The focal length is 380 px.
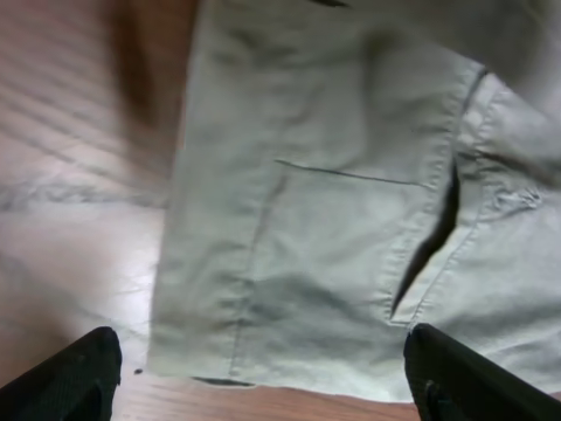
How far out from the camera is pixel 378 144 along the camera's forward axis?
0.542 feet

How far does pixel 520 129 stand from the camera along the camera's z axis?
0.596 ft

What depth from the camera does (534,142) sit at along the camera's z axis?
187 millimetres

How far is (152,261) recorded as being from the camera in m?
0.161

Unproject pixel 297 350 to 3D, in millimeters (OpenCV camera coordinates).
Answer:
(9, 75, 205)

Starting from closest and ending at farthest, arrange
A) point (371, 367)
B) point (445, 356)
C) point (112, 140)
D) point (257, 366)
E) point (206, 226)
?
point (445, 356), point (112, 140), point (206, 226), point (257, 366), point (371, 367)

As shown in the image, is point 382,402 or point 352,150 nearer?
point 352,150

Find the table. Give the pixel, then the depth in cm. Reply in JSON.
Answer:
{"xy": [4, 176], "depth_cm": 13.1}

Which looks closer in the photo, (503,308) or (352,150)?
(352,150)

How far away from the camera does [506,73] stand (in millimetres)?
167

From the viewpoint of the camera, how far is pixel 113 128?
0.442 feet

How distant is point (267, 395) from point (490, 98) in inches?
7.45

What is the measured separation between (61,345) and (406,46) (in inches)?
7.67

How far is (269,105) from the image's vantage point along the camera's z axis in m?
0.146

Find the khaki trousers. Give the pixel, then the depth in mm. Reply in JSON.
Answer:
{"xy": [355, 211], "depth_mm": 177}

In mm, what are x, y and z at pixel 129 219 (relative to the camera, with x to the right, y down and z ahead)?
(-61, 4, 150)

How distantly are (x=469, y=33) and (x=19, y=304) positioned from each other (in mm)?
216

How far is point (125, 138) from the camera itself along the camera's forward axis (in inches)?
5.40

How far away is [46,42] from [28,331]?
120 millimetres

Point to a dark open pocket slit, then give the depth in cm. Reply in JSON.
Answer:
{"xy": [430, 253], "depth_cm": 19.9}
